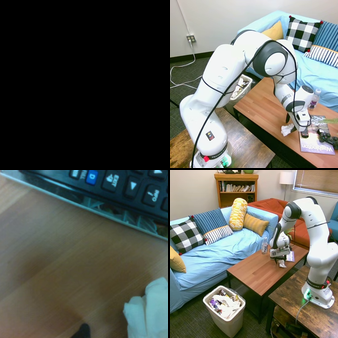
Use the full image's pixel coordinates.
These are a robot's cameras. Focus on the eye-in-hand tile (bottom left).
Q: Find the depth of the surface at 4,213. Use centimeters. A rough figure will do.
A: About 14 centimeters
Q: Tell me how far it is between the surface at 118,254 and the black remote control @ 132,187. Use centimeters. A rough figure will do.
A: About 5 centimeters
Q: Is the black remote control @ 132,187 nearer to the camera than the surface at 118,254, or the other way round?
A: The black remote control @ 132,187
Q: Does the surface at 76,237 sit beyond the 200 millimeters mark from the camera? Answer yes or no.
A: No
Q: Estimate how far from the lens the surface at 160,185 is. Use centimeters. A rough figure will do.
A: About 14 centimeters
